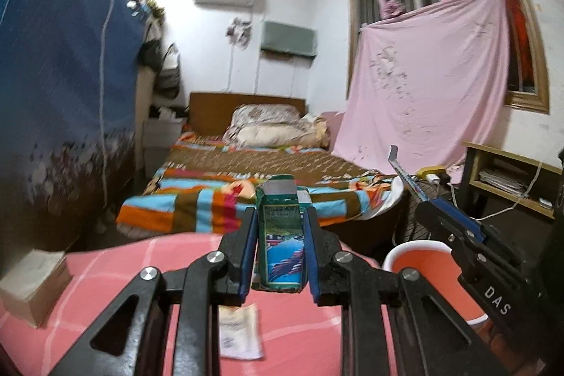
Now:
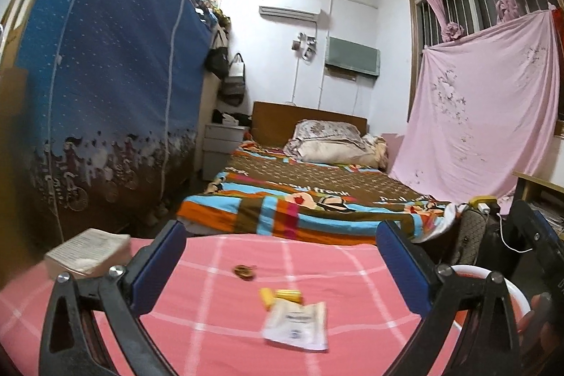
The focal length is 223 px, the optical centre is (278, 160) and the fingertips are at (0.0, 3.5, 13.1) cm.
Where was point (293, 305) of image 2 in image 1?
[223, 311]
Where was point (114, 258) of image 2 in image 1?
[51, 279]
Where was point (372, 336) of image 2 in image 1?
[316, 336]
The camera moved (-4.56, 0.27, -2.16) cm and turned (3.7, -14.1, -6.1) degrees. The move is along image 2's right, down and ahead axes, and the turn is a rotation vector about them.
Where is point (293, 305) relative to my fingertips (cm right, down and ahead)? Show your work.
Same point in image 1: (223, 311)
Lens distortion: too large to triangulate
Depth: about 20.8 cm
Right of the camera: about 1.6 cm
Down from the camera: about 16.2 cm
From the fingertips = (right, down, depth) - fingertips = (1.6, 16.2, 20.8) - (0.0, 3.5, 13.1) = (1.6, 12.7, 7.7) cm
Between the fingers? no
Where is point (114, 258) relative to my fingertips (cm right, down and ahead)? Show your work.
Same point in image 1: (51, 279)
Lens distortion: too large to triangulate
Depth: about 21.6 cm
Right of the camera: about -22.1 cm
Down from the camera: about 13.2 cm
From the fingertips = (right, down, depth) - fingertips = (-22.1, 13.2, 21.6) - (0.0, 3.5, 13.1) = (-22.1, 9.7, 8.5) cm
Between the fingers? no
